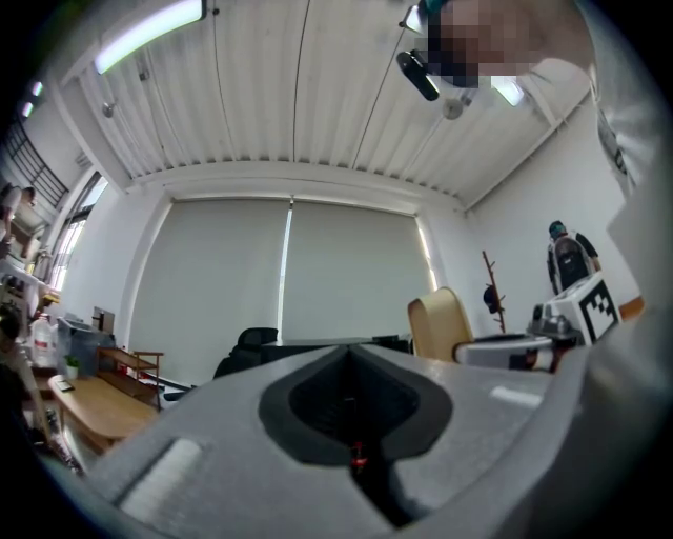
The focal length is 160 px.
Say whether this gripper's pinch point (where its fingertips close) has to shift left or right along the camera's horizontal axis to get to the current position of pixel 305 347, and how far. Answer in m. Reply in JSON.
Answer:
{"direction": "left", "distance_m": 0.105}

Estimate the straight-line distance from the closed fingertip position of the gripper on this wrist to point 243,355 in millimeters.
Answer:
1278

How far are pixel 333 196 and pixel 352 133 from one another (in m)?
0.731

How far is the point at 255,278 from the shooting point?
1403 mm

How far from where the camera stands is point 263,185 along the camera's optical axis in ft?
5.199

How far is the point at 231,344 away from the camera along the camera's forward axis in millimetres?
1168

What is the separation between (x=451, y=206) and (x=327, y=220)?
1.930 m

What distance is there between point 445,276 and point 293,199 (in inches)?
78.52

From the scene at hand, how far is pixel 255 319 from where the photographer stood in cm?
128.6

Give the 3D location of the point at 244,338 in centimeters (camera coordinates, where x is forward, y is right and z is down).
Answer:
(99.8, -71.0, 51.3)

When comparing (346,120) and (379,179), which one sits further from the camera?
(379,179)

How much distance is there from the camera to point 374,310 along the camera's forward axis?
1.533 metres

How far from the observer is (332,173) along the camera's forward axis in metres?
1.702

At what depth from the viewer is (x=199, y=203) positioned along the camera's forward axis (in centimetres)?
149.7

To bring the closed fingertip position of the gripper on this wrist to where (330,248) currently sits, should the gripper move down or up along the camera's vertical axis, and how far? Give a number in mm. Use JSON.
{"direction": "up", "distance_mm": 258}

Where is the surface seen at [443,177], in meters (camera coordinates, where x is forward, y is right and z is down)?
(1.840, 1.436, -1.290)

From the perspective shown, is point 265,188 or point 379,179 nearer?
point 265,188

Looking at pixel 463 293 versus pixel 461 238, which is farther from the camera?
pixel 461 238

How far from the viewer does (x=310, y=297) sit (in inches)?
56.91

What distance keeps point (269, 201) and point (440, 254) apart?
7.029ft

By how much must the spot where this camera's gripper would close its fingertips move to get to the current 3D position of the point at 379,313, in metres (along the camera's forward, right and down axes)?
(1.422, 0.366, 0.396)

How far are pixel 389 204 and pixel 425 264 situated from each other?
90.2cm

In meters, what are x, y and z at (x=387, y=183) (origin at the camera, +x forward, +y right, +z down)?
(1.832, 0.580, -1.075)

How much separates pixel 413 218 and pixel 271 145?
79.81 inches

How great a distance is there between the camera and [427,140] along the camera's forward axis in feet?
4.469

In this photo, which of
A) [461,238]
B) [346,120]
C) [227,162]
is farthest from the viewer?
[461,238]

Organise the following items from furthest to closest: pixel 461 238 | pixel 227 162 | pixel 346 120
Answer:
1. pixel 461 238
2. pixel 227 162
3. pixel 346 120
